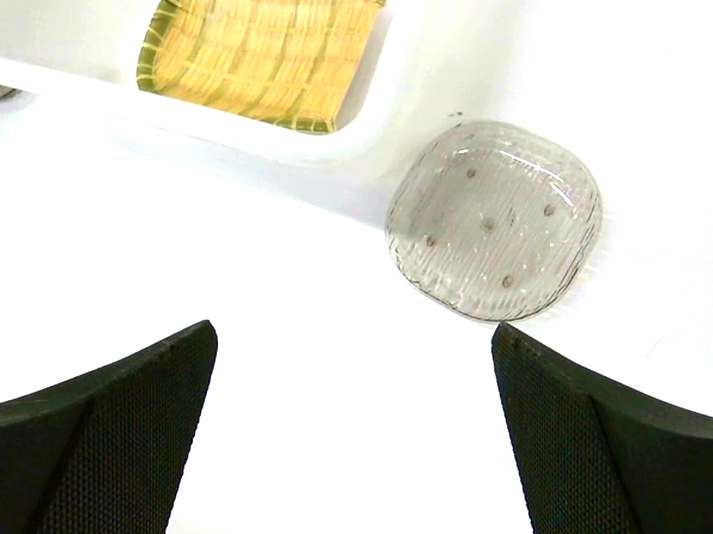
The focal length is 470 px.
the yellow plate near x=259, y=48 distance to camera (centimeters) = 43.1
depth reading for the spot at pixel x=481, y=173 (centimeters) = 36.3
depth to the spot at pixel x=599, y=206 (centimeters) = 33.5
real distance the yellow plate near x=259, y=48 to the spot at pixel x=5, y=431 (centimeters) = 42.9
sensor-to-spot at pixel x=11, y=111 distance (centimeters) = 52.1
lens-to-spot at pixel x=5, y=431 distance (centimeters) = 6.6
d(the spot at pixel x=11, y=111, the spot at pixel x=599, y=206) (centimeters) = 59.6
